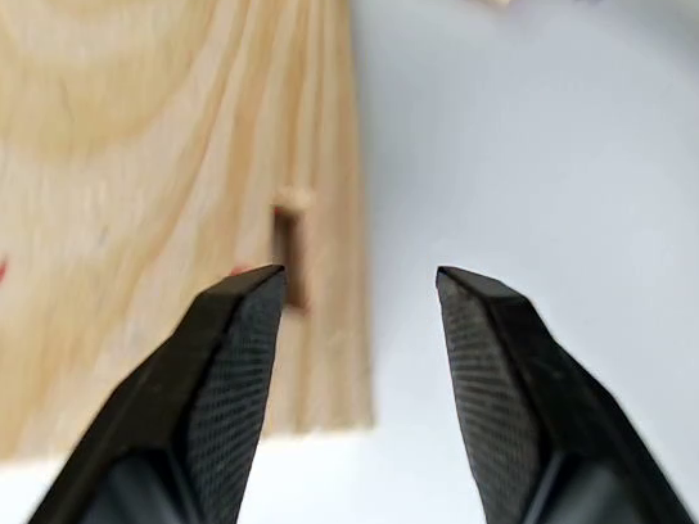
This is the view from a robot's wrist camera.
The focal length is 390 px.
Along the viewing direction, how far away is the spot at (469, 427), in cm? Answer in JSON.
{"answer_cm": 8}
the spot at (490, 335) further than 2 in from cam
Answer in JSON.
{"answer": true}
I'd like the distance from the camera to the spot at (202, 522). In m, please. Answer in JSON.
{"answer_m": 0.06}
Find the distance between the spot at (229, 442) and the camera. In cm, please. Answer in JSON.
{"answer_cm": 7}
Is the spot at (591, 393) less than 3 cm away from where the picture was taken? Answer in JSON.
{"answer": false}
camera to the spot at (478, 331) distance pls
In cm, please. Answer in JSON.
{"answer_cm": 7}
